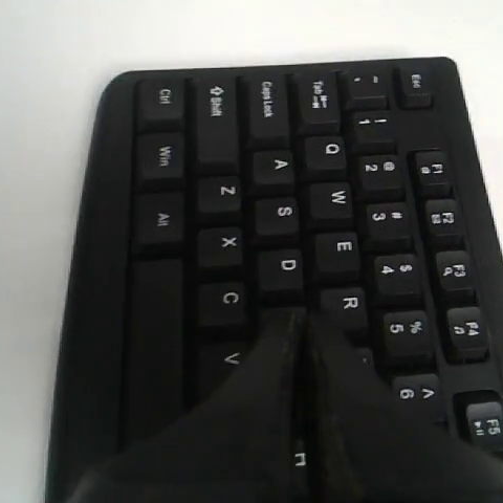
How far apart are the jaw tips and the keyboard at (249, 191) (m)?
Answer:
0.08 m.
Estimate how much forward motion is left before the fingertips come level with the key at (217, 152). I need it in m.
Answer:
0.08 m.
How far left or right should I steer the arm to line up with the key at (217, 152) (m)?
Answer:
0.03 m to the left.
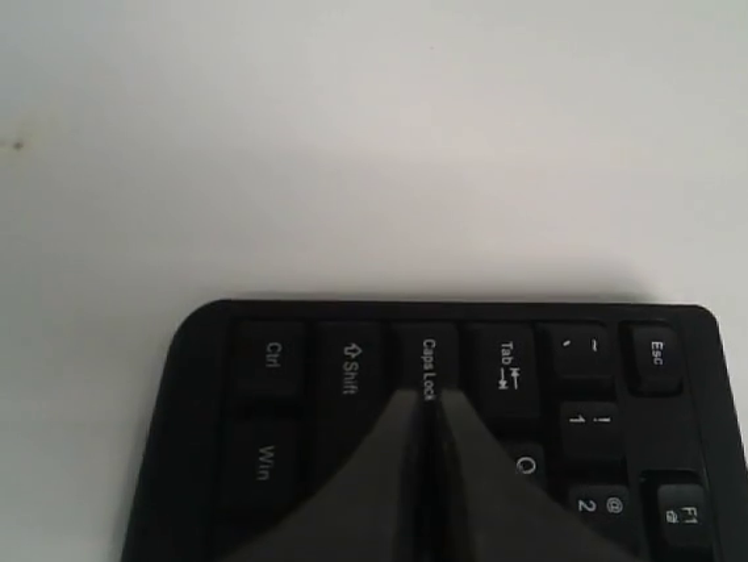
How far apart are the jaw tips and the key at (267, 348) (m)?
Answer:
0.05 m.
Estimate how much forward motion is left before the fingertips come level with the keyboard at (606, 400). I need it in m.
Answer:
0.04 m.
How far left or right should I steer the arm to line up with the keyboard (m)?
Answer:
0.04 m to the right.
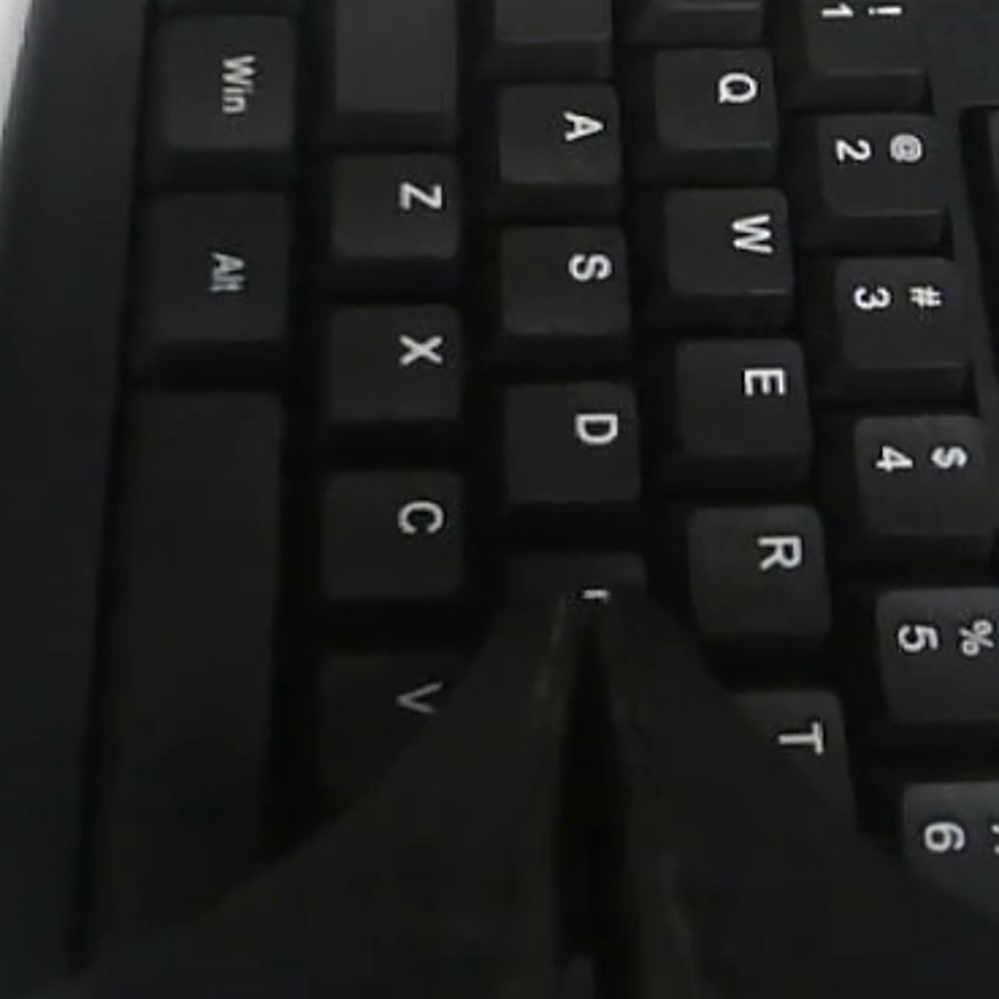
How far apart are the jaw tips and the key at (391, 36) (m)?
Answer:
0.09 m.
Estimate how much forward motion is left before the fingertips come level with the keyboard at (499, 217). I need it in m.
Answer:
0.05 m.
How far left or right should I steer the arm to line up with the keyboard (m)?
Answer:
0.01 m to the left.
